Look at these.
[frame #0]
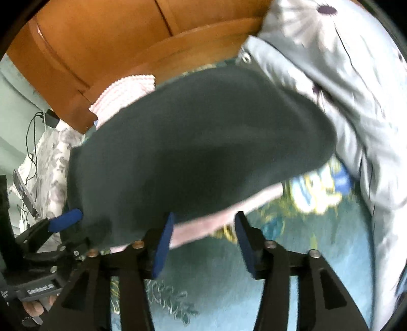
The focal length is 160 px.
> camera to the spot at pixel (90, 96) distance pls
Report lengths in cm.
35.0cm
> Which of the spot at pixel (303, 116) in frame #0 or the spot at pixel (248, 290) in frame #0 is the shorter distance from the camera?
the spot at pixel (303, 116) in frame #0
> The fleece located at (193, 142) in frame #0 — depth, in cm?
16.8cm
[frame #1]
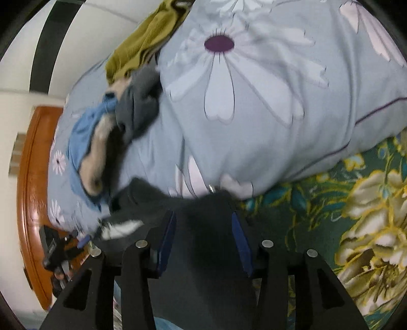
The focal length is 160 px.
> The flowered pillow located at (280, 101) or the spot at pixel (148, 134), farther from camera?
the spot at pixel (148, 134)
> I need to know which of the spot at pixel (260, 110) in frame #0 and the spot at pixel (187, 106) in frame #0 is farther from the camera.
the spot at pixel (187, 106) in frame #0
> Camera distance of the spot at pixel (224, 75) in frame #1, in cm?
13.1cm
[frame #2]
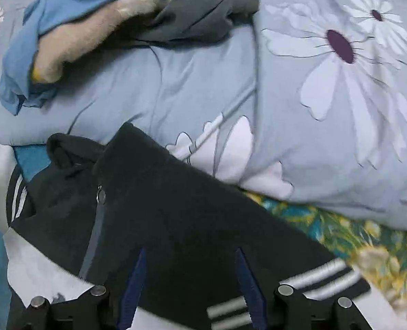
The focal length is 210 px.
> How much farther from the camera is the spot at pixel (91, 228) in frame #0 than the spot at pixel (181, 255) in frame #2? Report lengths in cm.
2.8cm
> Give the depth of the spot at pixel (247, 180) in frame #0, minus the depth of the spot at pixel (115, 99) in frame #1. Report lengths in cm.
-7.1cm
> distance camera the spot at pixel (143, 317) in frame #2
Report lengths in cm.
15.9cm
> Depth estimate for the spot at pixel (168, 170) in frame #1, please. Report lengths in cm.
19.8cm
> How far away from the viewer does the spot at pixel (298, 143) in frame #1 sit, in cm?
10.3cm
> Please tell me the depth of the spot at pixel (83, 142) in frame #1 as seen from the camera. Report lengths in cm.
23.5cm
